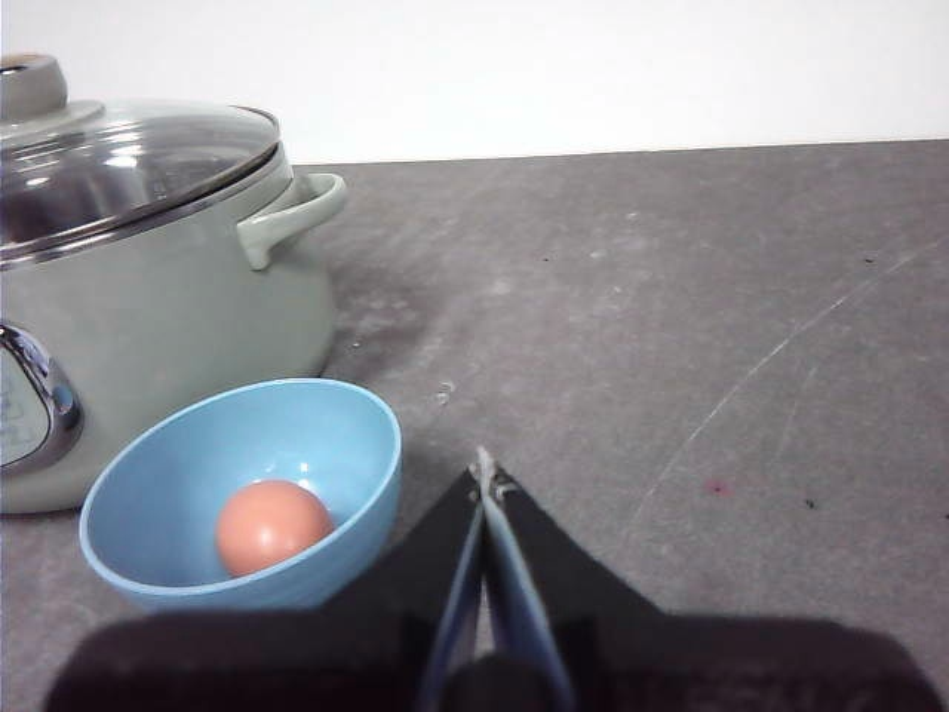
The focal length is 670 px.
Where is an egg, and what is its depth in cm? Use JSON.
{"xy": [272, 518], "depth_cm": 26.1}
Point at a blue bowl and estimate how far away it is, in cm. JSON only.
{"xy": [318, 433], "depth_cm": 30.9}
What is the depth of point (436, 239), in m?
0.589
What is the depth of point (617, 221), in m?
0.571
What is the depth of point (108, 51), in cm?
84.3
